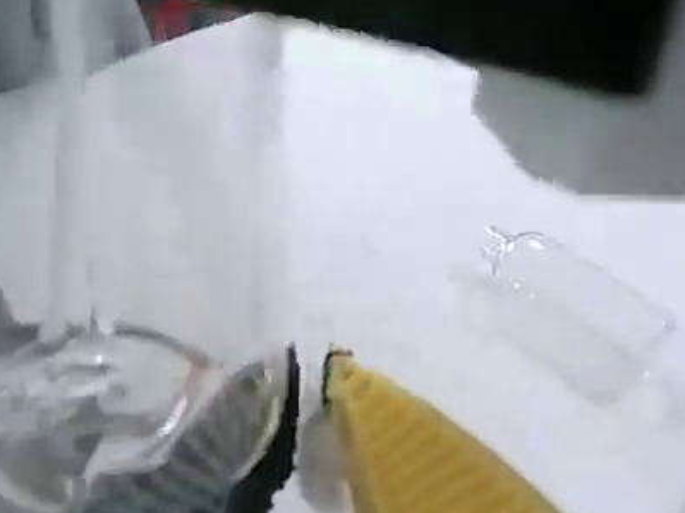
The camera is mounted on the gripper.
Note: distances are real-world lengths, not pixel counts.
Between pixel (x=476, y=417) and pixel (x=315, y=215), the distance is seventeen centimetres.
Between pixel (x=431, y=350) and pixel (x=479, y=392), the distance is three centimetres.
Between pixel (x=426, y=211) and pixel (x=404, y=150), the distance is seven centimetres.
From where the picture was taken, pixel (x=404, y=150) is about fifty-one centimetres away.
Comparing pixel (x=315, y=215) with pixel (x=431, y=350), the object at greater depth is pixel (x=315, y=215).
The distance between the camera and pixel (x=476, y=417) comes out to thirty-five centimetres.
Pixel (x=479, y=392) has a depth from the camera of thirty-six centimetres.
The camera is separated from pixel (x=426, y=211) by forty-six centimetres.
